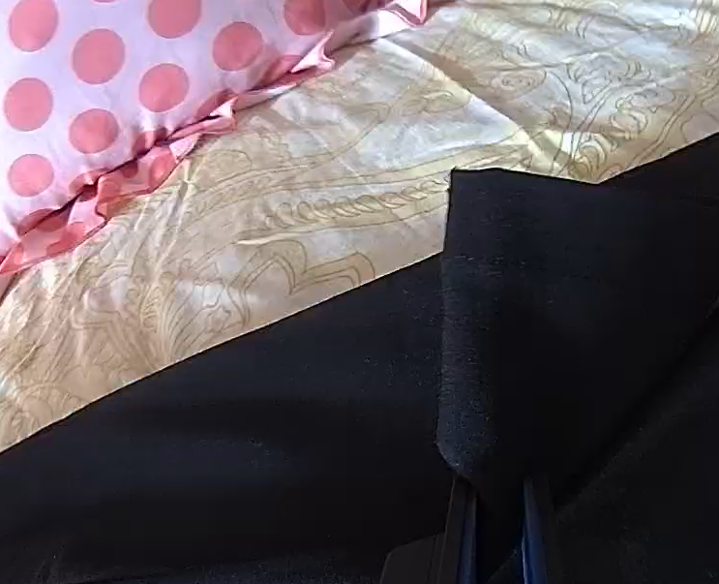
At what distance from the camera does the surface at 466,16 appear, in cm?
31.6 centimetres.
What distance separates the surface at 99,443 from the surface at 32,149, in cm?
20.8 centimetres.
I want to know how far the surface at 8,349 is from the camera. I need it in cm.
28.5 centimetres.
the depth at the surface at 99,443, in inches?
7.1 inches.
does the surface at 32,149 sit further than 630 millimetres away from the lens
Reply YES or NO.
NO.
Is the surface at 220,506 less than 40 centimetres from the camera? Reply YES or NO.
YES.
